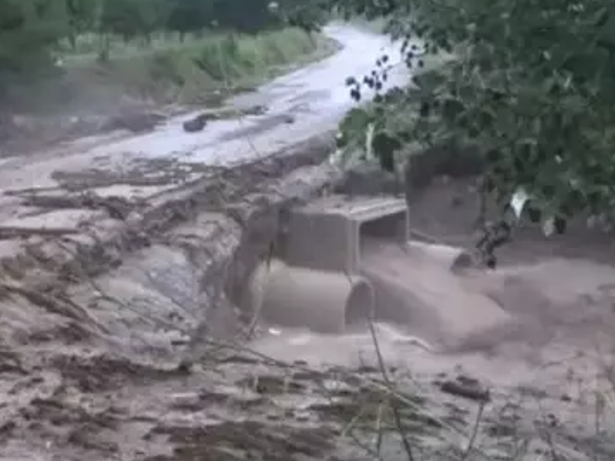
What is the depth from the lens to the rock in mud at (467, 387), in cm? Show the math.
Edge pixels: (440, 382), (490, 396)
Real size across the view ≈ 40.8 cm
Size in pixels = √((490 − 440)² + (396 − 382)²) = 52 px
Focal length ≈ 1400 px
Depth = focal length × real size / size in pixels = 1400 × 40.8 / 52 = 1098.5 cm
